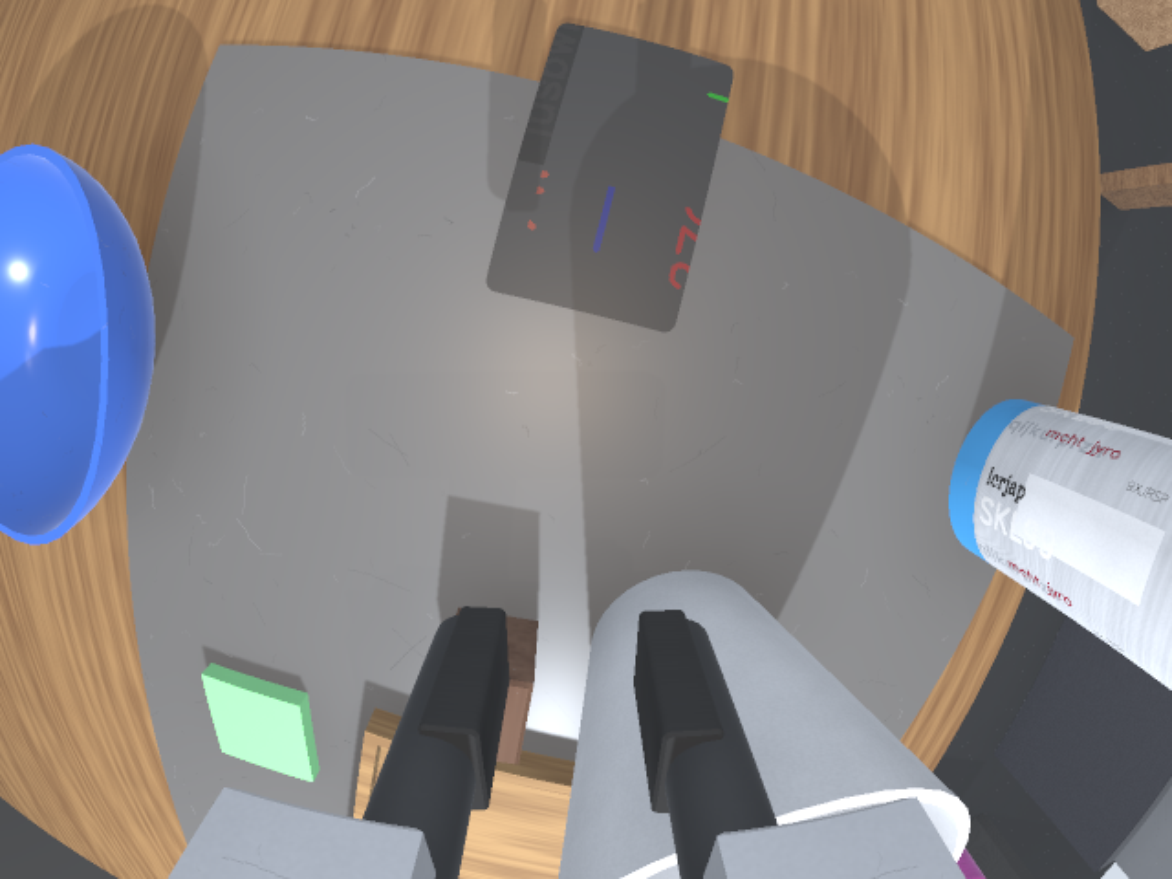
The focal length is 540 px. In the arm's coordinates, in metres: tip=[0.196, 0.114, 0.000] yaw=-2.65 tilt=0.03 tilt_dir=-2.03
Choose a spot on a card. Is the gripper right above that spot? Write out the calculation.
Card: at (612, 178)
Going straight down, the gripper lands at: (567, 506)
Gap right in the picture ≈ 0.011 m
Gap up in the picture ≈ 0.095 m
Picture right, in the arm's axes = (cos(yaw), sin(yaw)) = (cos(-2.65), sin(-2.65)) = (-0.882, -0.472)
Picture up, in the arm's axes = (-sin(yaw), cos(yaw)) = (0.472, -0.882)
Move = gap right × picture right + gap up × picture up = 0.011 × (-0.882, -0.472) + 0.095 × (0.472, -0.882) = (0.035, -0.089) m
Goal = tip + move = (0.196, 0.114) + (0.035, -0.089) = (0.231, 0.025) m
Distance to move = √(0.035² + (-0.089)²) = 0.096 m
Lined up (within 0.02 m)? 0.096 ≥ 0.02, so no
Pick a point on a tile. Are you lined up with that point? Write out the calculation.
Tile: at (262, 722)
Going straight down, the gripper lands at: (567, 506)
Gap right in the picture ≈ -0.119 m
Gap up in the picture ≈ -0.093 m
Picture right, in the arm's axes = (cos(yaw), sin(yaw)) = (cos(-2.65), sin(-2.65)) = (-0.882, -0.472)
Picture up, in the arm's axes = (-sin(yaw), cos(yaw)) = (0.472, -0.882)
Move = gap right × picture right + gap up × picture up = -0.119 × (-0.882, -0.472) + (-0.093) × (0.472, -0.882) = (0.061, 0.138) m
Goal = tip + move = (0.196, 0.114) + (0.061, 0.138) = (0.257, 0.252) m
Distance to move = √(0.061² + 0.138²) = 0.151 m
Lined up (within 0.02 m)? 0.151 ≥ 0.02, so no
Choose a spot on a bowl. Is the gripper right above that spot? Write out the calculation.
Bowl: at (66, 343)
Going straight down, the gripper lands at: (567, 506)
Gap right in the picture ≈ -0.191 m
Gap up in the picture ≈ 0.056 m
Picture right, in the arm's axes = (cos(yaw), sin(yaw)) = (cos(-2.65), sin(-2.65)) = (-0.882, -0.472)
Picture up, in the arm's axes = (-sin(yaw), cos(yaw)) = (0.472, -0.882)
Move = gap right × picture right + gap up × picture up = -0.191 × (-0.882, -0.472) + 0.056 × (0.472, -0.882) = (0.195, 0.041) m
Goal = tip + move = (0.196, 0.114) + (0.195, 0.041) = (0.391, 0.155) m
Distance to move = √(0.195² + 0.041²) = 0.199 m
Lined up (within 0.02 m)? 0.199 ≥ 0.02, so no
